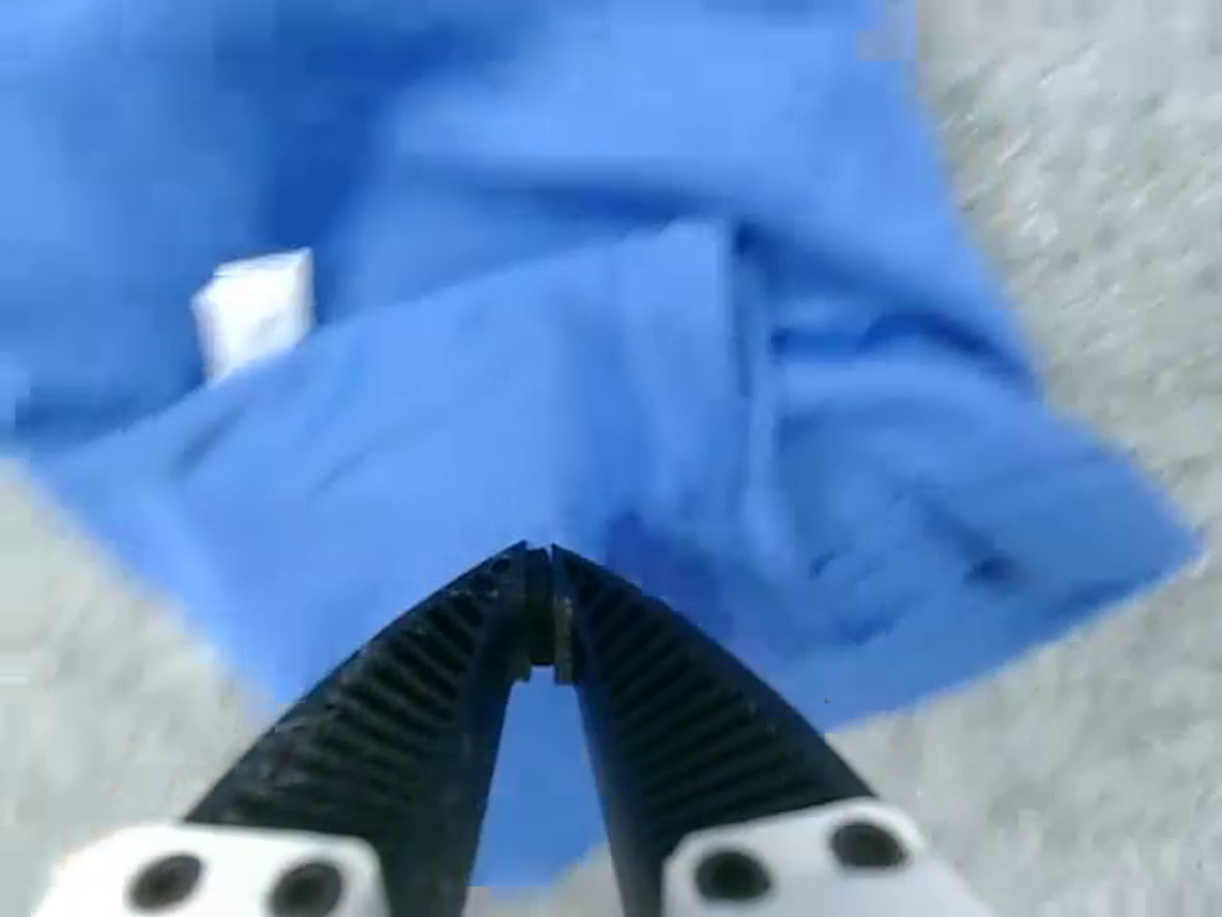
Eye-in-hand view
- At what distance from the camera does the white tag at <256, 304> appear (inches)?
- About 6.1 in from the camera.
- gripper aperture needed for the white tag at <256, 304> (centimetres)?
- Probably around 2.2 cm.
